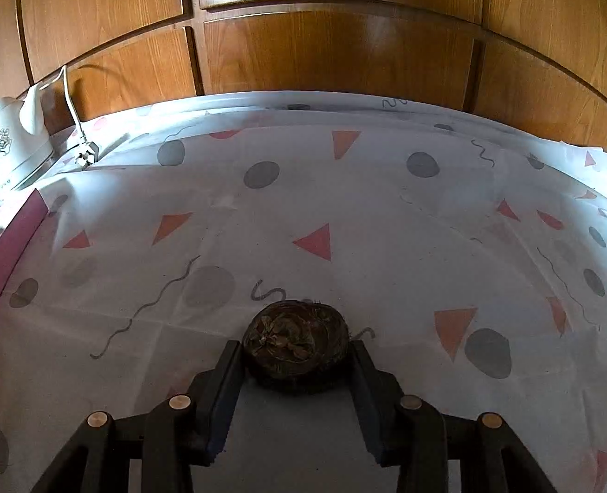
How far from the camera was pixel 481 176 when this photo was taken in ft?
0.707

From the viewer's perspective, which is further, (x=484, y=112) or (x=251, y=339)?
(x=484, y=112)

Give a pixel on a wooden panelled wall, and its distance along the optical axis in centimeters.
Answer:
(324, 41), 29.7 centimeters

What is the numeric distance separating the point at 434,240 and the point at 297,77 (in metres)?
0.288

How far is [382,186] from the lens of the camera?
211 millimetres

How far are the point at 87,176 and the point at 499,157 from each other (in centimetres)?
40.3

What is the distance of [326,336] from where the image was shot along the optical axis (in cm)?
10.6

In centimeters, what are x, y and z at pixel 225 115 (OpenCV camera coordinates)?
(-9.5, -16.4, 32.1)

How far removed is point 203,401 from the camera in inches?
2.85

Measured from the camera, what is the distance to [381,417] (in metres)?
0.067

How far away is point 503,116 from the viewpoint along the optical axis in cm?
31.9

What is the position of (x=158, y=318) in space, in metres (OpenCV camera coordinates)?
(-0.075, 0.036, 0.131)

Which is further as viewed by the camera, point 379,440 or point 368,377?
point 368,377

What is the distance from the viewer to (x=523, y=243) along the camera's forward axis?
0.174 meters

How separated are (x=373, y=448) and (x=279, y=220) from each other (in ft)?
0.484

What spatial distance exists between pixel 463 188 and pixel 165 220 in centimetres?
23.7

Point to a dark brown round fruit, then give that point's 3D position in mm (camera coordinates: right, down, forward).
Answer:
[296,345], at (-3, 37, 103)

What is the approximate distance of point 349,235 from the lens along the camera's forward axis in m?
0.176

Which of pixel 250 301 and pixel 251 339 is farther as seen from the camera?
pixel 250 301
